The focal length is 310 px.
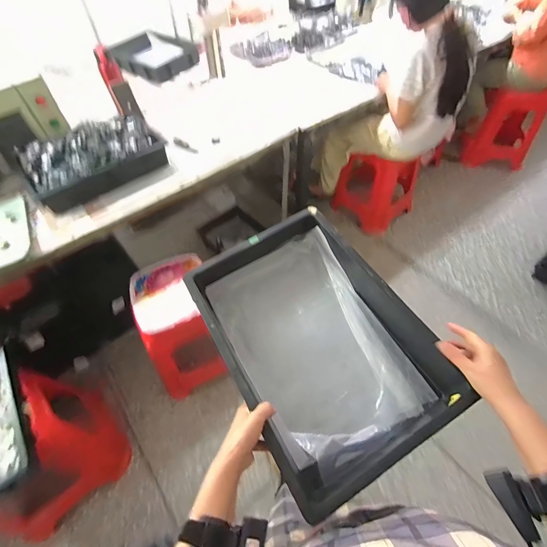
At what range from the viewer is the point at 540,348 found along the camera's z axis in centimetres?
134.5

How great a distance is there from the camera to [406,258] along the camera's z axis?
1.71 metres

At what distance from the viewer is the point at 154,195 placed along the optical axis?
40.27 inches

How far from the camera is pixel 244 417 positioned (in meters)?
0.46

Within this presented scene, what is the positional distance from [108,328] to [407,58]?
1706 millimetres

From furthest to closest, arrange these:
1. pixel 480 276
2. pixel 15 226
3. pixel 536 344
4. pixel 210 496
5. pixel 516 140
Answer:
pixel 516 140 → pixel 480 276 → pixel 536 344 → pixel 15 226 → pixel 210 496

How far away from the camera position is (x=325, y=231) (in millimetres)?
644

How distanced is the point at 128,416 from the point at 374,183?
1.59 meters

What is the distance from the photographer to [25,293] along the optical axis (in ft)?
3.74

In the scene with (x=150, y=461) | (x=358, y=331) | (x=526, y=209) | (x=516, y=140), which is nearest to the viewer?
(x=358, y=331)

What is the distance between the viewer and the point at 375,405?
1.715ft

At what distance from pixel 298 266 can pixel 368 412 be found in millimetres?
309

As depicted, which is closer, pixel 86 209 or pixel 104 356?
pixel 86 209

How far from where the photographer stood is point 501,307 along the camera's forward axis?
1.48 metres

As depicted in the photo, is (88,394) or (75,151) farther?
(88,394)

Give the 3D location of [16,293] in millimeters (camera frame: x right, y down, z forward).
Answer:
(-913, 71, 1111)

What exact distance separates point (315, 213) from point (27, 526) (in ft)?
4.62

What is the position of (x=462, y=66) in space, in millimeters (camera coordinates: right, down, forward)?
(703, -772, 1164)

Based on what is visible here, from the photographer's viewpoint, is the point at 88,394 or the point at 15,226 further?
the point at 88,394

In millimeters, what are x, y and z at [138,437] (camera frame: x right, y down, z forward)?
(-529, 642, 1224)

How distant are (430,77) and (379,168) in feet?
1.60

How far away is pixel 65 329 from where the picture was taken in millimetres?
1301

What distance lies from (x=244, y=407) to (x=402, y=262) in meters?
1.48
